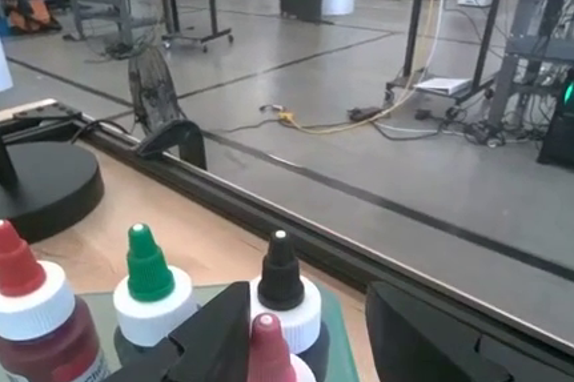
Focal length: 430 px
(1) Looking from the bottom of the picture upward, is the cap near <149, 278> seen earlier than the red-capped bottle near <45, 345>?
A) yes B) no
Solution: B
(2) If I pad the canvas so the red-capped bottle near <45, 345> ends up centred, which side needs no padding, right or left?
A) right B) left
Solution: A
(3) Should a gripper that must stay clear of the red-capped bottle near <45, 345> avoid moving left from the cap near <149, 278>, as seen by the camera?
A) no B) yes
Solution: B
